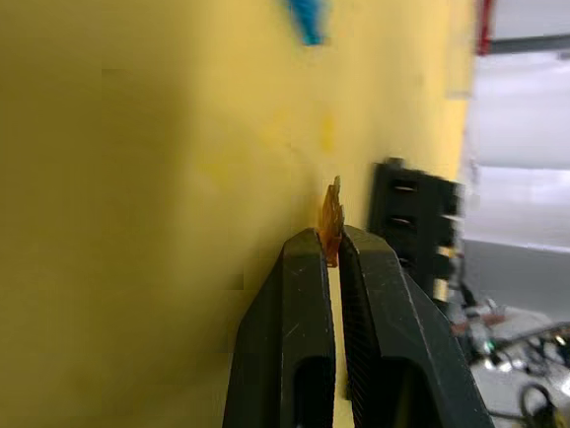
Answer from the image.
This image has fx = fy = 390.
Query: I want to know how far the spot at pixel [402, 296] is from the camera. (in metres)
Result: That's 0.065 metres.
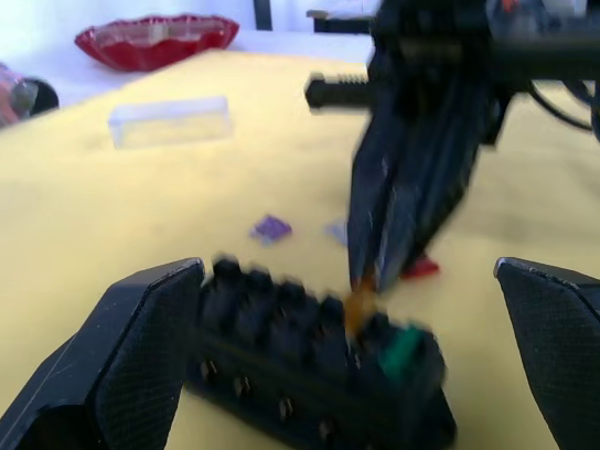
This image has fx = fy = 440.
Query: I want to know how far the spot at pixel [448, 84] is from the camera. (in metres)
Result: That's 0.129 metres.
